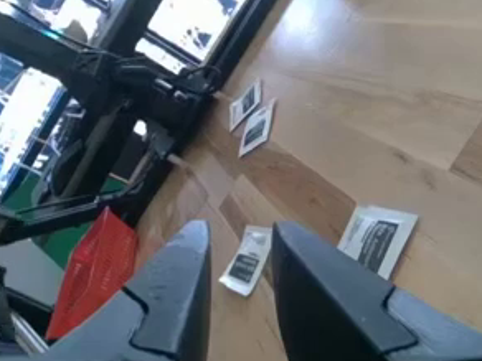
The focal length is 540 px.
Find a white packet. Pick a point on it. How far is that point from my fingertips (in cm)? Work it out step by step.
Where the fingertips would meet: at (248, 242), depth ≈ 10.9 cm
White packet: at (240, 279), depth ≈ 43.0 cm
Ahead = object depth - fingertip depth = 43.0 - 10.9 = 32.1 cm
Right of the fingertips ≈ 2.4 cm
Down from the fingertips ≈ 8.4 cm
Distance = sqrt(ahead^2 + right^2 + down^2) = sqrt(32.1^2 + 2.4^2 + 8.4^2) = 33.3 cm
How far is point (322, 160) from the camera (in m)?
0.416
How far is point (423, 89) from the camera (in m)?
0.352
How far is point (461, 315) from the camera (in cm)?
24.4
